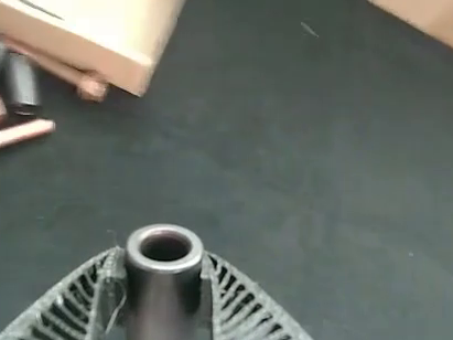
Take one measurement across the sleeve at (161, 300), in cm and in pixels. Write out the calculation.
Actual size ≈ 1.8 cm
Edges: (128, 300), (201, 301)
Size in pixels = √((201 − 128)² + (301 − 300)²) = 73 px
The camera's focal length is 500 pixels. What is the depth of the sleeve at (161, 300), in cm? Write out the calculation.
Distance = focal length × actual size ÷ size in pixels = 500 × 1.8 ÷ 73 = 12.3 cm
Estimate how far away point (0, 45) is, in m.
0.33
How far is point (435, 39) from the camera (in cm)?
44.3
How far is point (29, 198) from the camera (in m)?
0.31
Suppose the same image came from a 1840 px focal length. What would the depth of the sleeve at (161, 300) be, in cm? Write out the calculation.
Distance = focal length × actual size ÷ size in pixels = 1840 × 1.8 ÷ 73 = 45.4 cm
